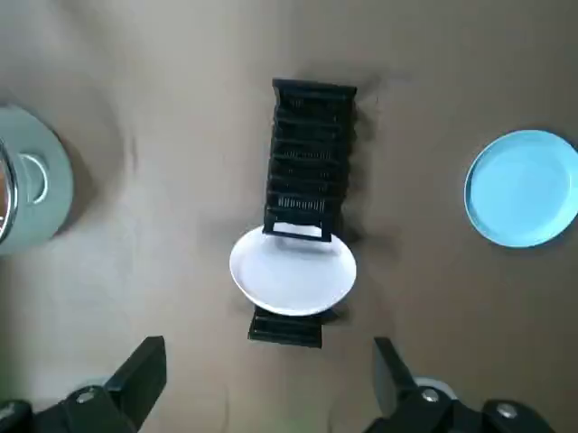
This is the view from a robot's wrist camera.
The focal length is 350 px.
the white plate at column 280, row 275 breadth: 0.177 metres.
